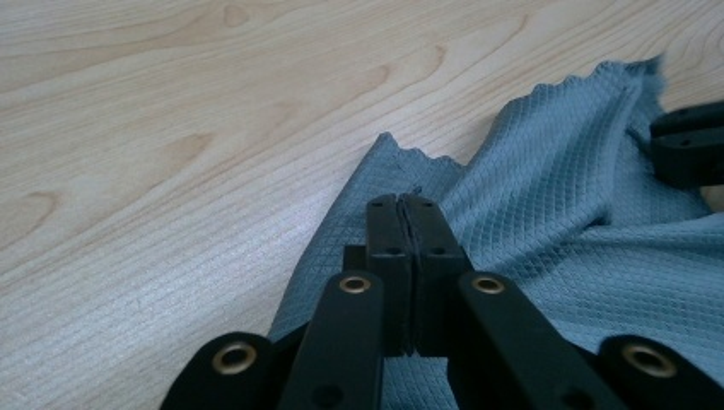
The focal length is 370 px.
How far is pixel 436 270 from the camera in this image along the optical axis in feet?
0.25

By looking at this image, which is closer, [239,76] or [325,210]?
[325,210]

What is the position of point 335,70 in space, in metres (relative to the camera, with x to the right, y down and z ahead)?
(-0.012, -0.059, 0.163)

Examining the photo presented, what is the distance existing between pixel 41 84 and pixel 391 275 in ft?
0.49

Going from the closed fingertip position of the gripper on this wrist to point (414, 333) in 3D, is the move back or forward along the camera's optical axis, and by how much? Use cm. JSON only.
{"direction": "back", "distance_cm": 3.4}

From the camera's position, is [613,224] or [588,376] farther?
[613,224]

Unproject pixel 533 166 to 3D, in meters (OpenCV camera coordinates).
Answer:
(0.063, -0.014, 0.135)

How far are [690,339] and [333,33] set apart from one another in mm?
175

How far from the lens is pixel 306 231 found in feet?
0.41

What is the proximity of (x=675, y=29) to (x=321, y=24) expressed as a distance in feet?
0.71

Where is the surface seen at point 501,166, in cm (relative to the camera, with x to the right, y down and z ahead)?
(4.9, -1.4, 13.0)

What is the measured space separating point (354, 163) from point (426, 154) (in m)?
0.03

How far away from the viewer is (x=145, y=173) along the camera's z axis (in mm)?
126

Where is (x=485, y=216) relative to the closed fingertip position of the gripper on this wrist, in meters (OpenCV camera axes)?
(0.030, -0.004, 0.005)

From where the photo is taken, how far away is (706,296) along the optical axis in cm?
11.5

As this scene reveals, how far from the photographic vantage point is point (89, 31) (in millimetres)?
151

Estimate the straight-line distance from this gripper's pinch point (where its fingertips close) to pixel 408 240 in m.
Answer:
0.03

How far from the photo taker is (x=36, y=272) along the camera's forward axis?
10.6 centimetres

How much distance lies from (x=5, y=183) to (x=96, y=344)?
0.06 meters

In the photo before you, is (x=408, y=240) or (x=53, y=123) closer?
(x=408, y=240)

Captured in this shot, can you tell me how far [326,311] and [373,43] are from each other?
5.79 inches

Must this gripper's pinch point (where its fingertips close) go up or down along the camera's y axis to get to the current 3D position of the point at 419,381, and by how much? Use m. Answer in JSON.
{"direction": "down", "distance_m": 0.036}

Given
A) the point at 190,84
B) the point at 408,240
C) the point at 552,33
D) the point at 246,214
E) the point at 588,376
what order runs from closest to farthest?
the point at 588,376, the point at 408,240, the point at 246,214, the point at 190,84, the point at 552,33

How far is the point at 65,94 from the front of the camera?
135 mm

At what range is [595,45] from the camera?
8.02 inches

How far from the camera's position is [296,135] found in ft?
0.47

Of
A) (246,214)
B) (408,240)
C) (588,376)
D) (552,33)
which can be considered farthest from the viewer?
(552,33)
